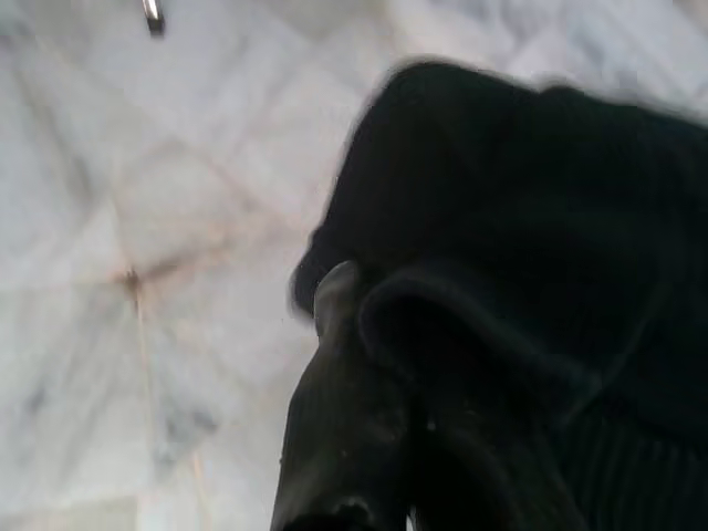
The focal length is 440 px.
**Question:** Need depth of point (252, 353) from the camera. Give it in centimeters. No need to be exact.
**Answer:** 69 cm

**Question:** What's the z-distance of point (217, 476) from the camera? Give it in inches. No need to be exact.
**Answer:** 25 in

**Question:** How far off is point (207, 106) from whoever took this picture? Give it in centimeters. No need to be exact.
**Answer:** 77 cm

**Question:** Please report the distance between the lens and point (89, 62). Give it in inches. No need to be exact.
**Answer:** 31 in

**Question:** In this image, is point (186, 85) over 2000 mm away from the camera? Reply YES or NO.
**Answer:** NO

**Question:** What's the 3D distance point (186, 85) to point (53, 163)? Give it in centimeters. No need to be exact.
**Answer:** 26 cm

